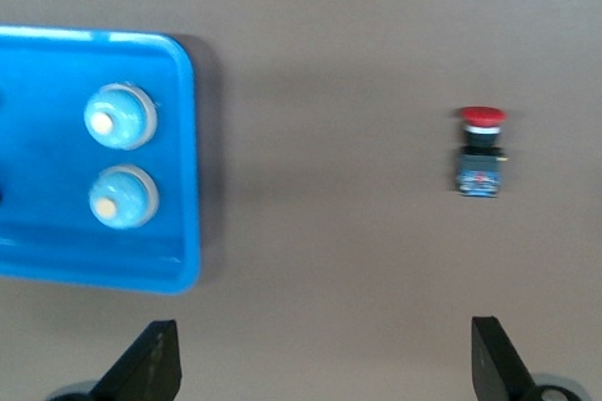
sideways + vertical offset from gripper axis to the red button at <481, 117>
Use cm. right by 12.0, up by 5.3
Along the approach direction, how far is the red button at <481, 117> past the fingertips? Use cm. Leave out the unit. 27.2
